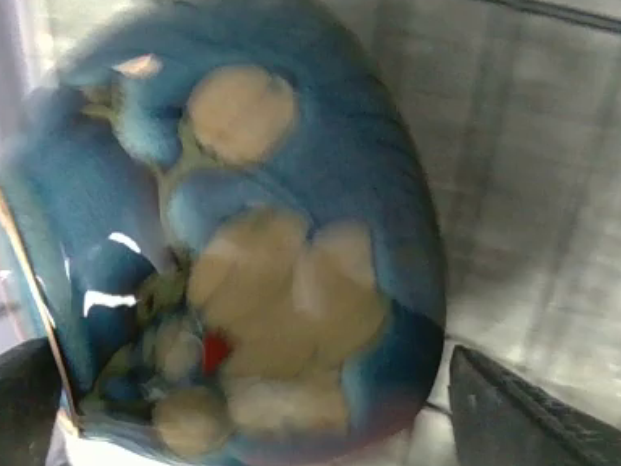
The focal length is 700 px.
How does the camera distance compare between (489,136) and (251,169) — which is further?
(489,136)

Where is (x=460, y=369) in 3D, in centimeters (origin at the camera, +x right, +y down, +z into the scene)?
(3.1, 2.8, 14.3)

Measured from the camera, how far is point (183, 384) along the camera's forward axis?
0.410ft

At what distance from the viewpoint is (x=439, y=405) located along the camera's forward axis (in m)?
0.233

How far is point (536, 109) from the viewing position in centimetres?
16.8

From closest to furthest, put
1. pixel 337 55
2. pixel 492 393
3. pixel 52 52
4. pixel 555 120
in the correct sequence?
pixel 492 393
pixel 337 55
pixel 555 120
pixel 52 52

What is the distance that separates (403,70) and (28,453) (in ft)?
0.421

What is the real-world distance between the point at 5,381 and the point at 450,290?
0.133 m

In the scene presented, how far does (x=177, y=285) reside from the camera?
12.6 cm

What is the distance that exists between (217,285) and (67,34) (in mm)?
192

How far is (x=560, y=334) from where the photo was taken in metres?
0.191

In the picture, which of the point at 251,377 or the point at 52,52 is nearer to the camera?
the point at 251,377

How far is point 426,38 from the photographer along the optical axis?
178 millimetres

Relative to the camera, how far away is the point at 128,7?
24.5 centimetres

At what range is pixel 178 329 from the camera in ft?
0.412

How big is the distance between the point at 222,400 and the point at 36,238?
0.045 metres

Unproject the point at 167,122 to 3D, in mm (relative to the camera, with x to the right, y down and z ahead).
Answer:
(-27, -20, 131)

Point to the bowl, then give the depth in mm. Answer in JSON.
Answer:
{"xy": [246, 211], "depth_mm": 127}
